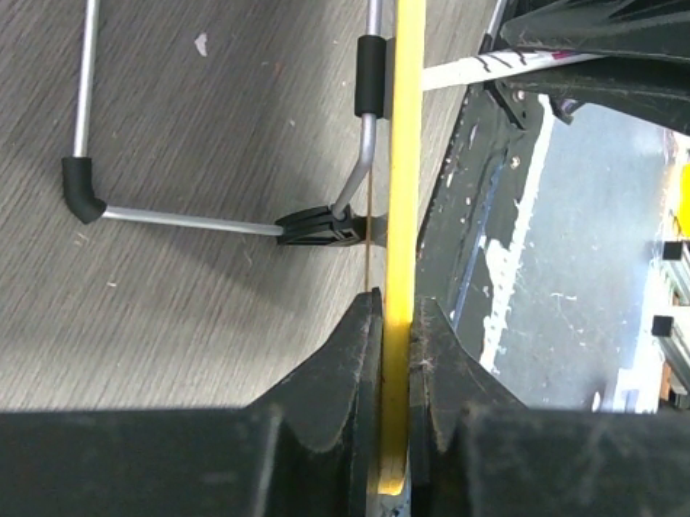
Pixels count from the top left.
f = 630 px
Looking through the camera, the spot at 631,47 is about 21.5 cm away.
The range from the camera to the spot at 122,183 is 26.6 cm.
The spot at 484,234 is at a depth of 47.8 cm.
